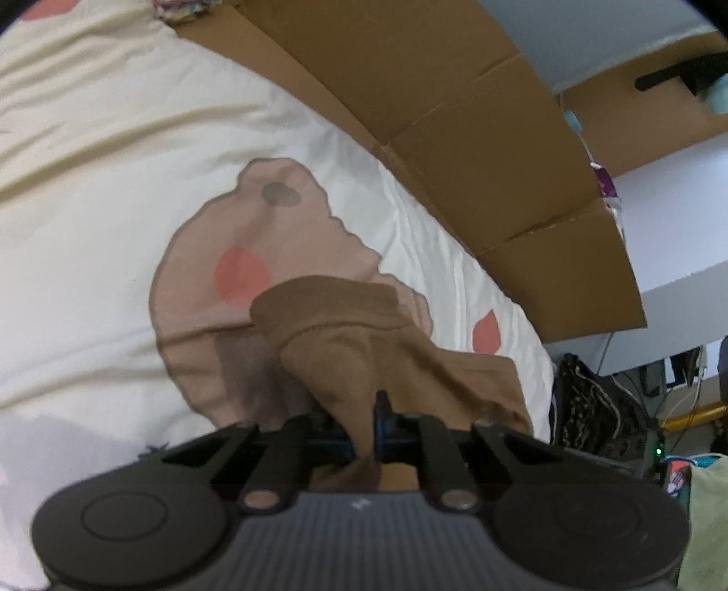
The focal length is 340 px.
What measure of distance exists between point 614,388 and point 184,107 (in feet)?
2.642

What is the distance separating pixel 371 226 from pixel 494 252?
252 mm

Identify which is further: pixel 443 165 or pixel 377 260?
pixel 443 165

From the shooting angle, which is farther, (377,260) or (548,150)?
(548,150)

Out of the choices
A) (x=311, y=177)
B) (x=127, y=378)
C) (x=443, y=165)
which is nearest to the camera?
(x=127, y=378)

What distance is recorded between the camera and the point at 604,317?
43.4 cm

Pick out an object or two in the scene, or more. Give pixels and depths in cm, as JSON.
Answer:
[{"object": "cream bedsheet", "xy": [91, 182], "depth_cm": 12.8}]

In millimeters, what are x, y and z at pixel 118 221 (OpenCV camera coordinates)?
(-129, -53, 138)

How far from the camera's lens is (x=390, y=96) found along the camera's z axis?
13.49 inches

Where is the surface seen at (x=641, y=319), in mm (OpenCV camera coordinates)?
(446, -3, 391)

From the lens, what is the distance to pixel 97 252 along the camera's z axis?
12.8 cm

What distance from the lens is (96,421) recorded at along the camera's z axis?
0.112 m

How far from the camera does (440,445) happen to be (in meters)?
0.080

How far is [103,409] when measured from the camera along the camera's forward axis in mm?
117

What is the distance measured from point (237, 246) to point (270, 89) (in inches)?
6.50

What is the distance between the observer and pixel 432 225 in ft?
1.197

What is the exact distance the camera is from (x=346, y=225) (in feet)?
0.859

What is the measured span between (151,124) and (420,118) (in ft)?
1.032
